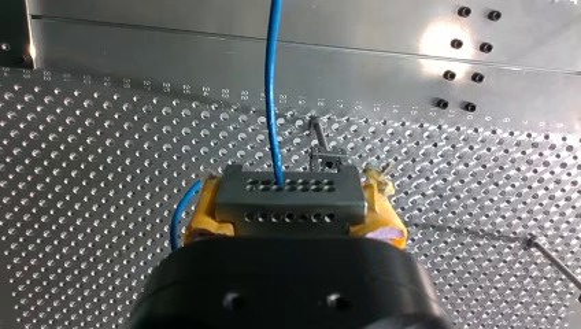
How much distance separates the camera from the spot at (407,176)?
Answer:
About 18.6 in
Say the depth of the spot at (48,39).
Answer:
About 16.1 in
camera distance: the spot at (60,270) less than the spot at (32,89)?
Answer:
Nope
How far back from the lens is the spot at (555,305)?
Answer:
About 21.3 in
